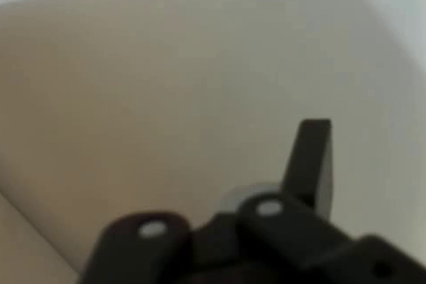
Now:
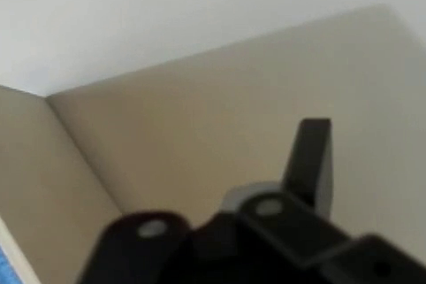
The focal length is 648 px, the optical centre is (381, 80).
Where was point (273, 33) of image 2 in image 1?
out of view
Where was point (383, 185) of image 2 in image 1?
hidden
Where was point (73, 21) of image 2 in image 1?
out of view
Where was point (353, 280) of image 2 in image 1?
on the gripper
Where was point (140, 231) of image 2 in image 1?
on the gripper
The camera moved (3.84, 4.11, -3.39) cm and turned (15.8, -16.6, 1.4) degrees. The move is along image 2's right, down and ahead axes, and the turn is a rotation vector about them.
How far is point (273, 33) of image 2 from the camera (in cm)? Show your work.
Same point in image 1: out of view, so can't triangulate
Estimated depth ≈ 24.5 cm
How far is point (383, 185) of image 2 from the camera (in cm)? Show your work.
Same point in image 1: hidden, so can't triangulate
Estimated depth ≈ 22.7 cm
